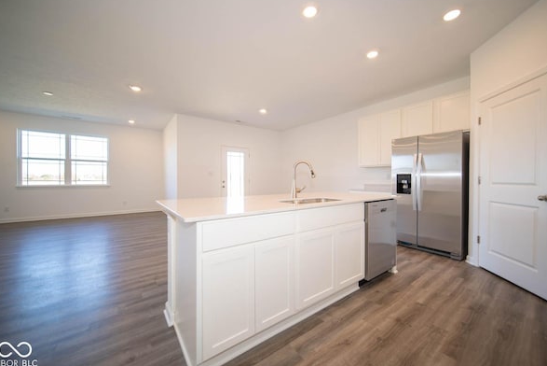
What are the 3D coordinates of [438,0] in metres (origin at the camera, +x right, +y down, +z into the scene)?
(1.45, -1.60, 1.72)

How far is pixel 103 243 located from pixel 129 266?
4.78ft

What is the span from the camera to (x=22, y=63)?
2865mm

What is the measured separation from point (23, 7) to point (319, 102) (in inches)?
157

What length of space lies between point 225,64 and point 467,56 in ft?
10.4

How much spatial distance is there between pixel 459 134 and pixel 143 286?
167 inches

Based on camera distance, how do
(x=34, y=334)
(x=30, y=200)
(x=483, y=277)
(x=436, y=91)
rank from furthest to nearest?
(x=30, y=200) → (x=436, y=91) → (x=483, y=277) → (x=34, y=334)

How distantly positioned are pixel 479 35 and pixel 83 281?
5114 millimetres

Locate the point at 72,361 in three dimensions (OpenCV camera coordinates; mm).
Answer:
(-1233, 1094, 1316)

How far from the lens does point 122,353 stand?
1.37m

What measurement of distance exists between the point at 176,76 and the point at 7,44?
1797 mm

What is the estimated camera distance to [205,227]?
1178mm

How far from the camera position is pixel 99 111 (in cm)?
492

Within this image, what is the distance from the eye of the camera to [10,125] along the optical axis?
16.9 ft

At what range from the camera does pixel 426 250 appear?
10.2 ft

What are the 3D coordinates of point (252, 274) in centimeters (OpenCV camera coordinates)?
(-14, 60, 136)

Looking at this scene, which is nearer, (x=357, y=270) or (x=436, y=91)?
(x=357, y=270)

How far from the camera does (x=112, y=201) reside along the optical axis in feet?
20.7

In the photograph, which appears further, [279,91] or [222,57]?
[279,91]

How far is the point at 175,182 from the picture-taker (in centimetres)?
512

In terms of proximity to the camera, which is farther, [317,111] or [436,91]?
[317,111]

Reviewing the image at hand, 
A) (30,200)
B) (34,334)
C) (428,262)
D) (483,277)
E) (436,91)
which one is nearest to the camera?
(34,334)

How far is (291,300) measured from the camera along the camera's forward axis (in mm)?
1561
